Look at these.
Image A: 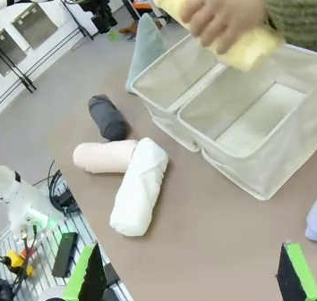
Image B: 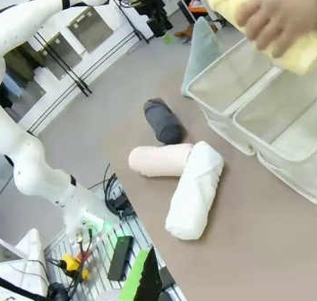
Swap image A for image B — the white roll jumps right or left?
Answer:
Right.
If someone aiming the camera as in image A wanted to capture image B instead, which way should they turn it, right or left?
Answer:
Left.
